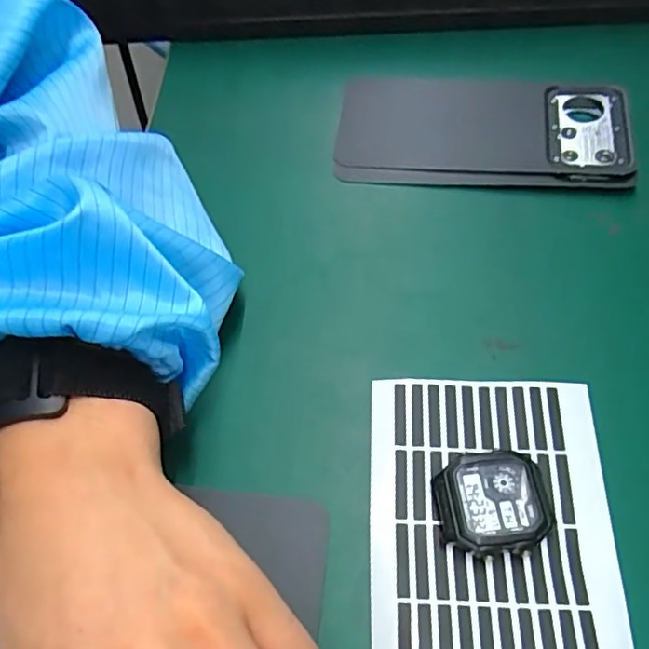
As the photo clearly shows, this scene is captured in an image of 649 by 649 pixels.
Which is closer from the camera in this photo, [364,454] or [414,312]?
[364,454]

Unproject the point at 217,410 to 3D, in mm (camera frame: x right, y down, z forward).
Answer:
(-46, 40, 248)

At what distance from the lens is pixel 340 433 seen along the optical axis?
0.798 ft

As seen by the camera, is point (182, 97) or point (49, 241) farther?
point (182, 97)

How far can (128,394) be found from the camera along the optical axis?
0.662 ft

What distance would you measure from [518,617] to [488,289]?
0.156m

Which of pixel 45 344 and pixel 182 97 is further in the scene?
pixel 182 97

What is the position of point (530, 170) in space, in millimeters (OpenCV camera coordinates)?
(109, -75, 323)

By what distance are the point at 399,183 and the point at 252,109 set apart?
117 millimetres

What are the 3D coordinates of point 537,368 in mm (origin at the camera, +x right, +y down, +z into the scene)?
(96, 22, 255)

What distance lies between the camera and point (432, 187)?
0.328 m

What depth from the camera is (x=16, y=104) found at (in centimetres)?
24.5

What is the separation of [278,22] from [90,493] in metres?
0.334

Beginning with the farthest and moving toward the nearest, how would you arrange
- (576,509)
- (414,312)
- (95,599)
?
(414,312) → (576,509) → (95,599)

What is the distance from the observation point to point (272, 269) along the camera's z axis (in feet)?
0.982

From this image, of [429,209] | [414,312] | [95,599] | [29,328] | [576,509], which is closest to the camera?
[95,599]

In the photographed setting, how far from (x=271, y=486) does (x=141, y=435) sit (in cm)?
5.8

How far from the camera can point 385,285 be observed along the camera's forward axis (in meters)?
0.290

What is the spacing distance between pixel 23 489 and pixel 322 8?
341 millimetres

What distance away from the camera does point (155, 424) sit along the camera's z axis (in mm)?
204

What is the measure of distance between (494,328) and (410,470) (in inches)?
3.32

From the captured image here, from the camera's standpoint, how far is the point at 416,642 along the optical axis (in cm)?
18.6

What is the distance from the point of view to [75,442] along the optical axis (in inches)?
7.28
